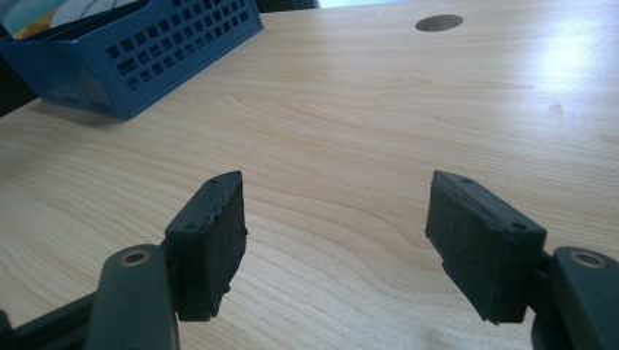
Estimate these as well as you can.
Q1. Range to pixel (390, 253)? Tell me briefly.
A1. The camera's distance to pixel (390, 253) comes out to 6.1 inches.

Q2. What's the front-to-back distance from pixel (431, 250) to pixel (476, 18), relative to the camera? Answer in a sentence.
A2. Pixel (476, 18) sits deeper in the scene than pixel (431, 250), by 7.4 inches.

Q3. Tell me: pixel (269, 239) or pixel (100, 191), which is nearer the camera? Answer in a sentence.
A3. Out of pixel (269, 239) and pixel (100, 191), closest to the camera is pixel (269, 239).

Q4. Tell me whether pixel (575, 207) is closer to the camera than pixel (454, 273). Reply YES or NO.
A4. NO

Q5. Can you measure pixel (454, 273) to pixel (390, 253)? Tell me briefly.
A5. distance from pixel (454, 273) to pixel (390, 253) is roughly 2.7 inches

